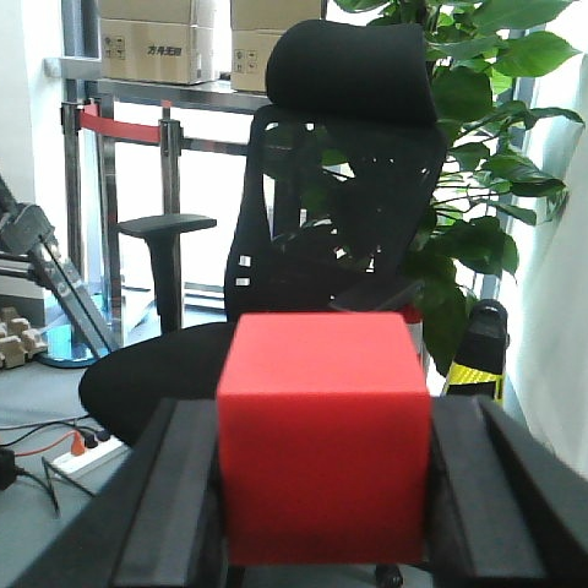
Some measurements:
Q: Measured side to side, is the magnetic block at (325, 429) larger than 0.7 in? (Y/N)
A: Y
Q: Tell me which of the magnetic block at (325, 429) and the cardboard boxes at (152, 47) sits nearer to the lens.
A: The magnetic block
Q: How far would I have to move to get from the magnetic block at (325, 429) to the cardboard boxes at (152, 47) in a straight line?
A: 1785 mm
